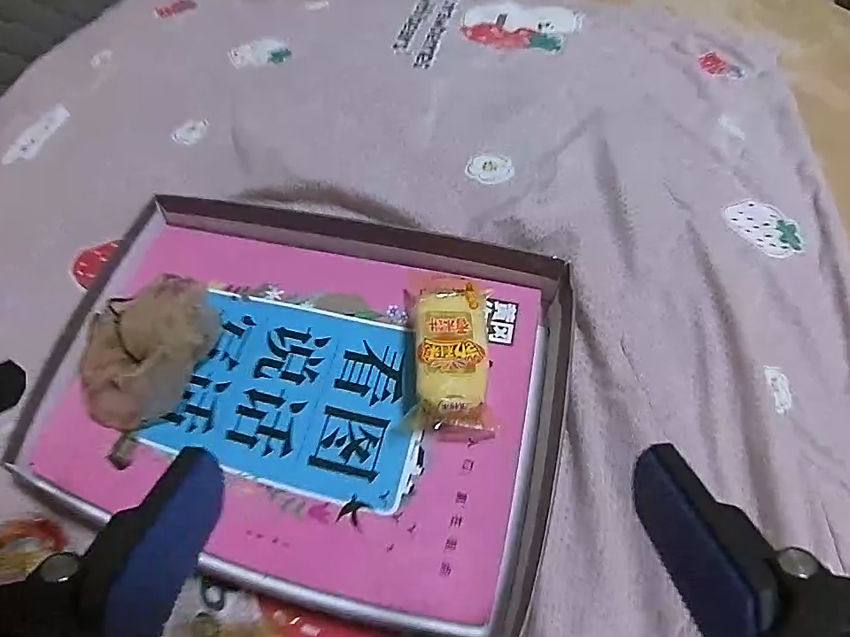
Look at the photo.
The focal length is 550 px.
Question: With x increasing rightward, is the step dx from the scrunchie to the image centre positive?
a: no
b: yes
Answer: b

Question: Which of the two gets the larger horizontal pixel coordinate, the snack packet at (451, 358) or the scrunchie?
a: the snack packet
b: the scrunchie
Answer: a

